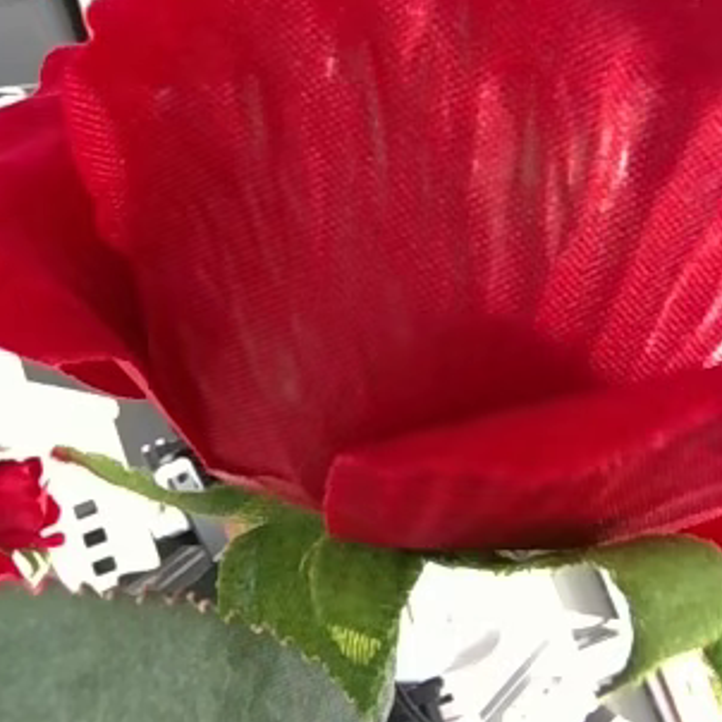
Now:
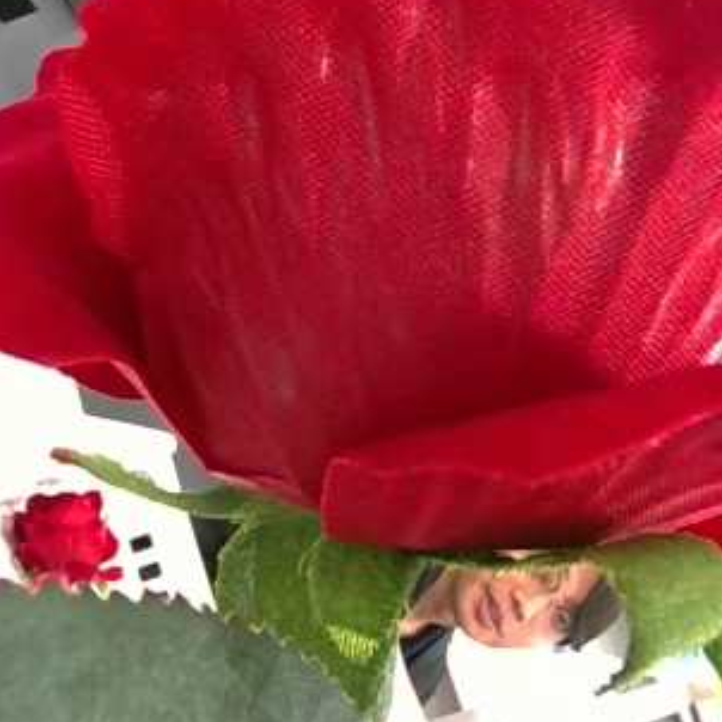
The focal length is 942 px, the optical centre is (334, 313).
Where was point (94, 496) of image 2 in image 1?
[33, 463]
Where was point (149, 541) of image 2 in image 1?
[93, 507]
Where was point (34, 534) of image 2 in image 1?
out of view
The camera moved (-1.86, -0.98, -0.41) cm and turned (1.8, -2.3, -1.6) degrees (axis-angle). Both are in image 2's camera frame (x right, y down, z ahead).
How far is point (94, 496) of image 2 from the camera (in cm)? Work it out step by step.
Match in image 1: (33, 463)
Lens distortion: small
With the camera's turn undone = (33, 463) rotated by (-1.8, 2.3, 1.6) degrees = (68, 484)
Shift in x = 68 - 94 = -26 px
Pixels from centre = 68 - 334 = -266 px
Depth = (focal length × move right - pixels from centre × move ahead) / shift = (942 × (-1.86) - (-266) × (-0.41)) / (-26) = (-1752.12 - 109.06) / (-26) = -1861.18 / (-26) = 71.6 cm
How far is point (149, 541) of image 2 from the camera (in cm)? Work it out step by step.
Match in image 1: (93, 507)
Lens distortion: small
With the camera's turn undone = (93, 507) rotated by (-1.8, 2.3, 1.6) degrees = (126, 530)
Shift in x = 126 - 149 = -23 px
Pixels from centre = 126 - 334 = -208 px
Depth = (focal length × move right - pixels from centre × move ahead) / shift = (942 × (-1.86) - (-208) × (-0.41)) / (-23) = (-1752.12 - 85.28) / (-23) = -1837.4 / (-23) = 79.9 cm
